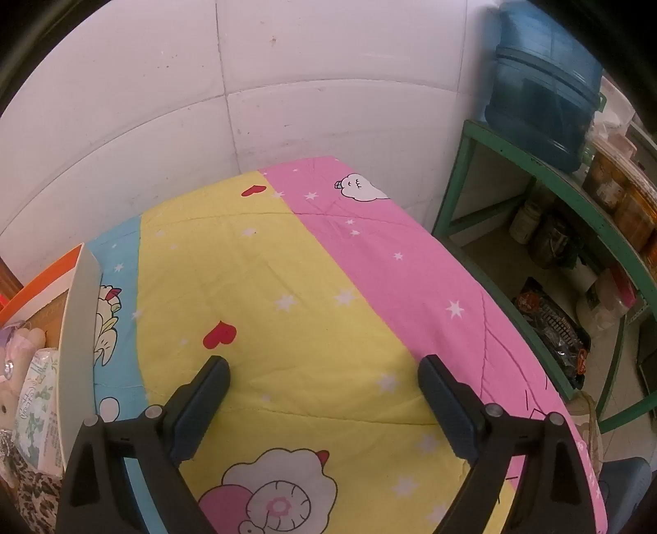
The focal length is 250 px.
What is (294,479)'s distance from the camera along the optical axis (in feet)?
0.25

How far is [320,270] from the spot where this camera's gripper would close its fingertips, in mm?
45

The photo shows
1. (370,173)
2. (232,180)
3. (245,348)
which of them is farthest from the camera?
(370,173)

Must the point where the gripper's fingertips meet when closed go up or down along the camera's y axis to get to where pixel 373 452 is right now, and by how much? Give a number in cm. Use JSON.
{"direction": "down", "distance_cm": 3.1}

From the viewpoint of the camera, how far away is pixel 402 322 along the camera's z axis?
12.0 cm

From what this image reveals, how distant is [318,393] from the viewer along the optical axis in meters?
0.10

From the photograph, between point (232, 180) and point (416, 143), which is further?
point (416, 143)

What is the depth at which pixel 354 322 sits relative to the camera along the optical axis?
0.12 m

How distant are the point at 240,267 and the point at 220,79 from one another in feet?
0.83

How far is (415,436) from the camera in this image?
8.6cm

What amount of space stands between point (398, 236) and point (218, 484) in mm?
171

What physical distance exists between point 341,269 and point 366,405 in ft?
0.24

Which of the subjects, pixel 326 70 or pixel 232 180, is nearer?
pixel 232 180

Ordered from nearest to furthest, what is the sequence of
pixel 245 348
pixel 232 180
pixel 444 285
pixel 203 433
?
pixel 203 433 → pixel 245 348 → pixel 444 285 → pixel 232 180

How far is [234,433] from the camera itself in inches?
3.41

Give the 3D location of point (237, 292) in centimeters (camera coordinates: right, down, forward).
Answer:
(-4.9, 0.5, 13.1)

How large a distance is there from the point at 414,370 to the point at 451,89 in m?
0.55

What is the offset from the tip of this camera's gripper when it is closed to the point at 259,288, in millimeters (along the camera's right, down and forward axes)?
(-38, -34, 3)

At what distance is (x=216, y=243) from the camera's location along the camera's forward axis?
0.511 feet

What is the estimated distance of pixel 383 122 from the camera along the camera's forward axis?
0.36 meters

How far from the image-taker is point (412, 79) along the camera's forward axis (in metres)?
0.32

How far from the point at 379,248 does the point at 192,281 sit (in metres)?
0.12

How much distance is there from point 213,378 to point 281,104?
0.33 metres

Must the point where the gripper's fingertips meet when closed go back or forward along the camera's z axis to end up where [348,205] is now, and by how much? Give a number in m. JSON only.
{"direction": "forward", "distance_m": 0.053}

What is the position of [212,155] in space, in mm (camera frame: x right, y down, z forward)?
(-152, -168, 277)

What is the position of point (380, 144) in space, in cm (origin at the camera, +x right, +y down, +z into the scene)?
(9.5, -25.0, 40.0)
